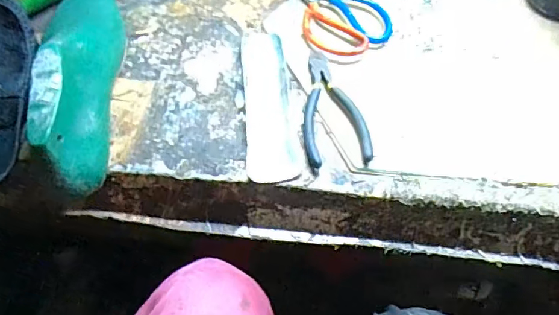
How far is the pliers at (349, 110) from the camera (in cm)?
49.0
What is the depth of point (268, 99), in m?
0.49
